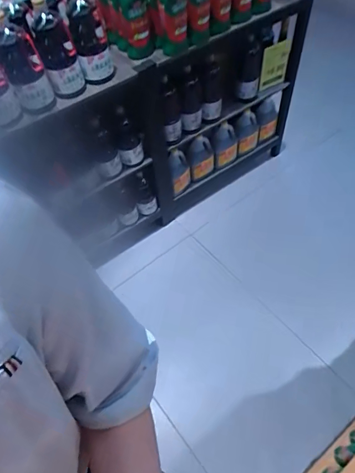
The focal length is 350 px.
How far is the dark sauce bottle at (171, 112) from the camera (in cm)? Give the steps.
Edges: (170, 89), (173, 144)
Real span ≈ 21.9 cm
Span in the image = √((173 - 170)² + (144 - 89)²) = 55 px
Distance = focal length · real span / span in the image = 350 · 21.9 / 55 = 139.4 cm
